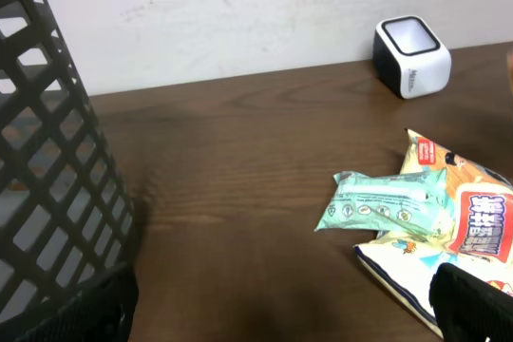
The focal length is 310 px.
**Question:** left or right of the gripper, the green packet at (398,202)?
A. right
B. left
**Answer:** A.

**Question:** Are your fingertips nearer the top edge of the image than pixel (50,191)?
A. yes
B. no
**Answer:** B.

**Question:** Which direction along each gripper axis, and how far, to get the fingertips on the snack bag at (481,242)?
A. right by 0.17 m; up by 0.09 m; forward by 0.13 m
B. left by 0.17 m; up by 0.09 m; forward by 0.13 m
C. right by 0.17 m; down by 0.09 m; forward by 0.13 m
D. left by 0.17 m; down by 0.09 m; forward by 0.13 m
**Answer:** C.

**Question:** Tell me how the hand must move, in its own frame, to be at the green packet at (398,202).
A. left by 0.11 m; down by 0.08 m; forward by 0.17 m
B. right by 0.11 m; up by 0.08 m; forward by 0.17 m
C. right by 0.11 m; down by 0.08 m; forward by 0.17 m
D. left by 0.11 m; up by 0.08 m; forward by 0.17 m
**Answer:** C.

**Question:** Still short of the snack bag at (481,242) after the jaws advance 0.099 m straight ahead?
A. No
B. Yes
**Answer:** B.

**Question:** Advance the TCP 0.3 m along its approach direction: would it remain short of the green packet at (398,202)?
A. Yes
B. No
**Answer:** B.

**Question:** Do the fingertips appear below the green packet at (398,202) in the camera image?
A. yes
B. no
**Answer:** A.

